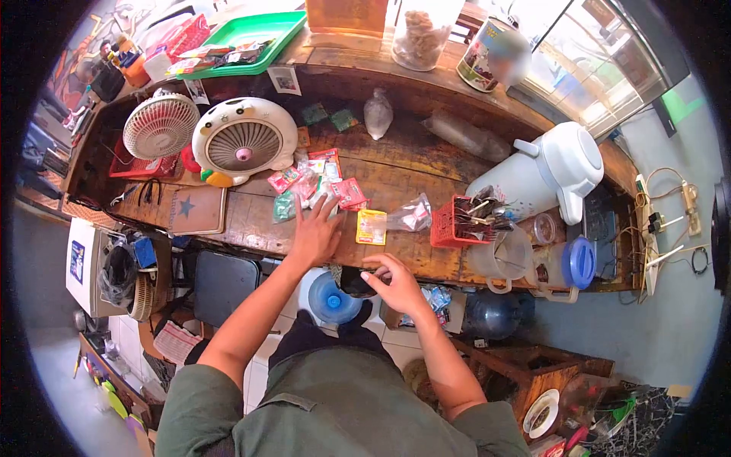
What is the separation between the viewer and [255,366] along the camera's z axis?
1305mm

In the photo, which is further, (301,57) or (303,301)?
(303,301)

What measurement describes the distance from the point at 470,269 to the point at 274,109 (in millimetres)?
638

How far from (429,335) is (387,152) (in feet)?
1.620

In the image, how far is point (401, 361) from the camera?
135.2 cm

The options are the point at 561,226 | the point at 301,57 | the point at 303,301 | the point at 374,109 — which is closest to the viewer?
the point at 301,57

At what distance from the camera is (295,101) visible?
0.625 metres

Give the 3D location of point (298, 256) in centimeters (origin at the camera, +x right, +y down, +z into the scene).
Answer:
(-14.4, 4.1, 44.1)

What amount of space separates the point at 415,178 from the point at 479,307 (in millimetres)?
953

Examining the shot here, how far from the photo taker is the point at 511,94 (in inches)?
14.15

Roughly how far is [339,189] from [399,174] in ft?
0.578

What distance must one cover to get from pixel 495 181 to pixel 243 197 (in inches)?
25.92

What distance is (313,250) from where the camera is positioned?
0.458 metres

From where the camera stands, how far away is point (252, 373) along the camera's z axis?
51.50 inches

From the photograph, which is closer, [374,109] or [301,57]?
[301,57]

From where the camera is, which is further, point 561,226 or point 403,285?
point 561,226

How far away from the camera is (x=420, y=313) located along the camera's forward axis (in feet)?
1.335

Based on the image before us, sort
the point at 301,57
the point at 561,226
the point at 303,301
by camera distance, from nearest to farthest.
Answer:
the point at 301,57 < the point at 561,226 < the point at 303,301

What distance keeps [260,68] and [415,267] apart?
573 millimetres

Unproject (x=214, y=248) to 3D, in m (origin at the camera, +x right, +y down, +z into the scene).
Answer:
(-0.822, 0.066, 1.020)

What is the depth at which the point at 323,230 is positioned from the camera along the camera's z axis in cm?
47.5

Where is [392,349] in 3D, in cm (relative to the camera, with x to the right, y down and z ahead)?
(13.1, 73.2, 137.5)

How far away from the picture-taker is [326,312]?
1.159 metres
